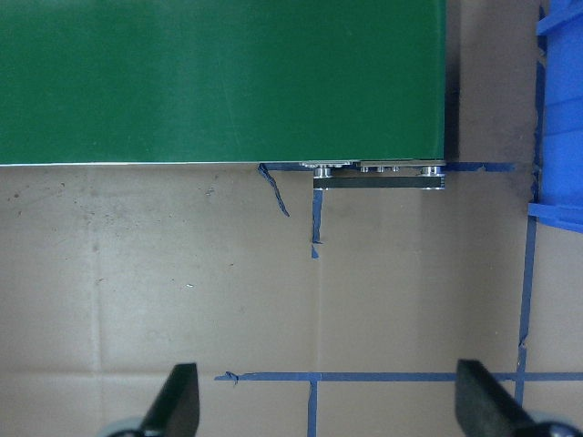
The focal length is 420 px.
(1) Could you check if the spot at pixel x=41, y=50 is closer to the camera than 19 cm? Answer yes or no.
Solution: No
